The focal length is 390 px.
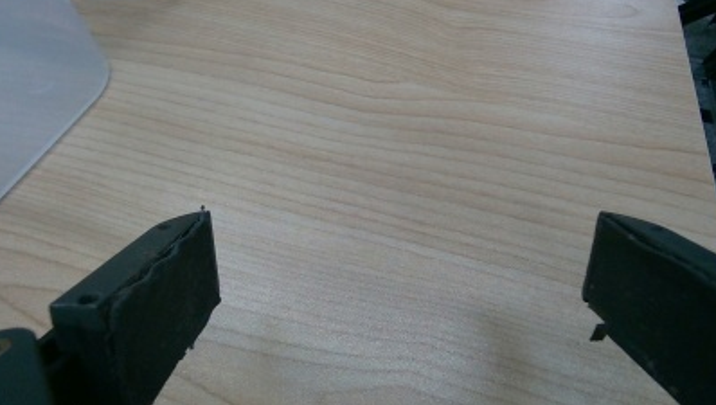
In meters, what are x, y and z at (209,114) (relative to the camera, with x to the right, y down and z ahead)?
(-0.067, -0.040, 0.177)

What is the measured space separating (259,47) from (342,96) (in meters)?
0.056

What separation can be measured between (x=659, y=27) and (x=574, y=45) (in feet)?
0.179

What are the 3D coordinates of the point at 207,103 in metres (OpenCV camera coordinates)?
(-0.069, -0.046, 0.180)

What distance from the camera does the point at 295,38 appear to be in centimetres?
20.5

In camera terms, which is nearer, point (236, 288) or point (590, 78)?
point (236, 288)

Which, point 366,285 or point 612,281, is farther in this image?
point 366,285

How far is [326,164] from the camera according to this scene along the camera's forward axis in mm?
162

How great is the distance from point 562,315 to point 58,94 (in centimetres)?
22.4

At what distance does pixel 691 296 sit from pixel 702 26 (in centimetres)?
209.7

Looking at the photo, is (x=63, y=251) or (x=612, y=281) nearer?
(x=612, y=281)

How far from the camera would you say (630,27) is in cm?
21.2

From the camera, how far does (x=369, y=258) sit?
141mm

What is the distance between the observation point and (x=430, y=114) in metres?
0.178

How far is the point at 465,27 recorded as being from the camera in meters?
0.211

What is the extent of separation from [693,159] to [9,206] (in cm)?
27.9

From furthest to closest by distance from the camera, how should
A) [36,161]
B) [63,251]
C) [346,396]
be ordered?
1. [36,161]
2. [63,251]
3. [346,396]

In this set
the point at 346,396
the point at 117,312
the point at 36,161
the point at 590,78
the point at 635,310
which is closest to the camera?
the point at 117,312

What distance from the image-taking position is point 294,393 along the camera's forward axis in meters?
0.118

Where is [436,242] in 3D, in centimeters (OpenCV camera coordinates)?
(2.9, 1.5, 14.4)

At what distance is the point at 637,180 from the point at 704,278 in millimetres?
114

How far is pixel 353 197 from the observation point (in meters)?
0.154

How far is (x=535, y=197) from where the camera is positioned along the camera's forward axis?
154 millimetres
